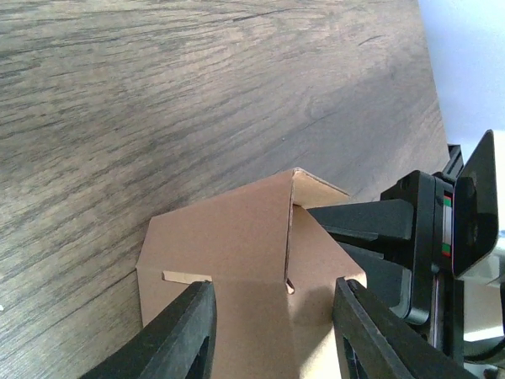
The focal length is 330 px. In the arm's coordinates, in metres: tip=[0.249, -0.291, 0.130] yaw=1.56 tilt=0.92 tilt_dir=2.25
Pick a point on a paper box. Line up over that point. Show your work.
Paper box: pixel (249, 239)
Going straight down, the gripper lands at: (263, 297)
Gap right in the picture: about 0.004 m
Gap up in the picture: about 0.016 m
Picture right, in the arm's axes = (cos(yaw), sin(yaw)) = (cos(1.56), sin(1.56)) = (0.011, 1.000)
Picture up, in the arm's axes = (-sin(yaw), cos(yaw)) = (-1.000, 0.011)
Move = gap right * picture right + gap up * picture up = 0.004 * (0.011, 1.000) + 0.016 * (-1.000, 0.011) = (-0.016, 0.004) m
New position = tip + move = (0.249, -0.291) + (-0.016, 0.004) = (0.233, -0.287) m
Length of the move = sqrt((-0.016)^2 + 0.004^2) = 0.016 m
Lined up before the move (within 0.02 m)? 0.016 < 0.02, so yes
